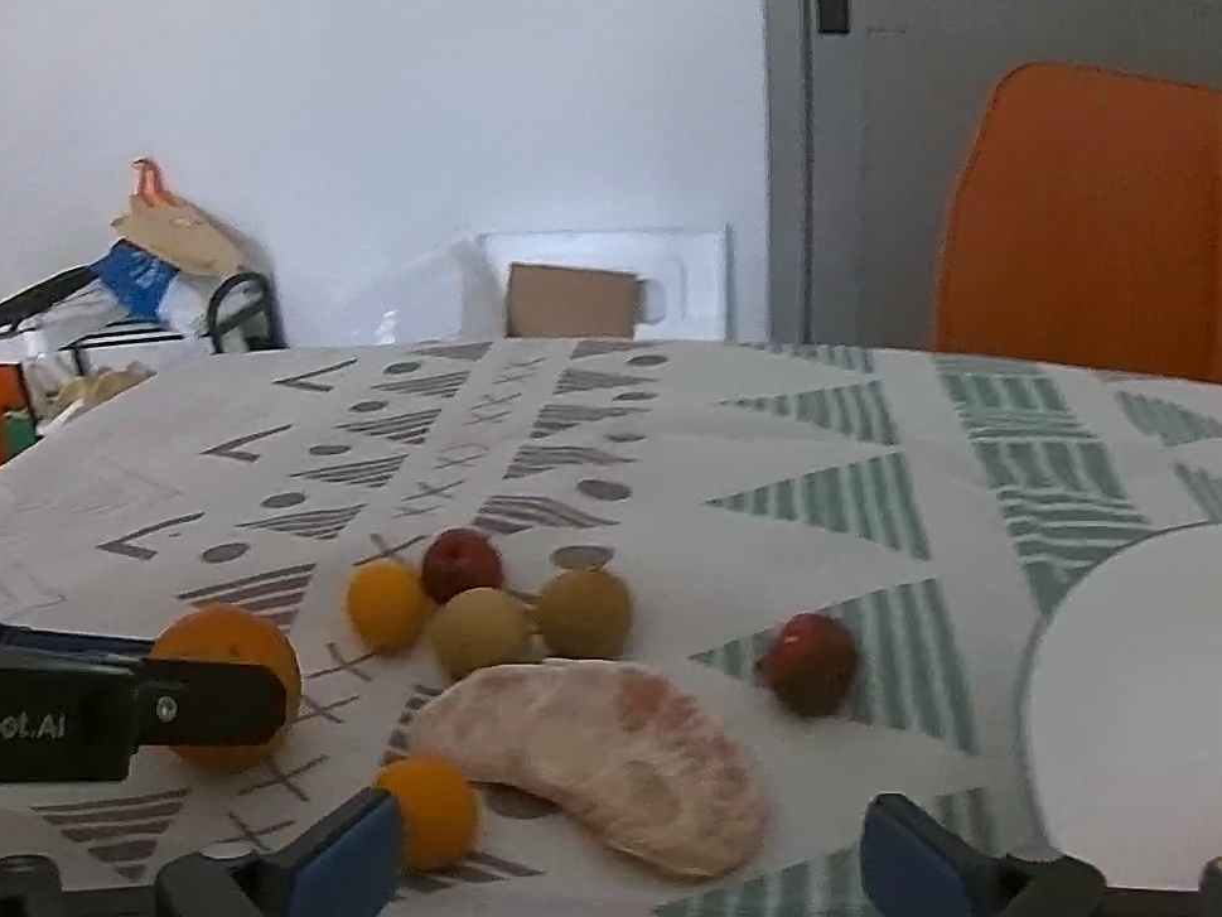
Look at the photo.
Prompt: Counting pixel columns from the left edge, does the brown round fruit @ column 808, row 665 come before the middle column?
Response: no

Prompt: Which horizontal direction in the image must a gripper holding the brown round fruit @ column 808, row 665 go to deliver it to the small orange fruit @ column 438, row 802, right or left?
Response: left

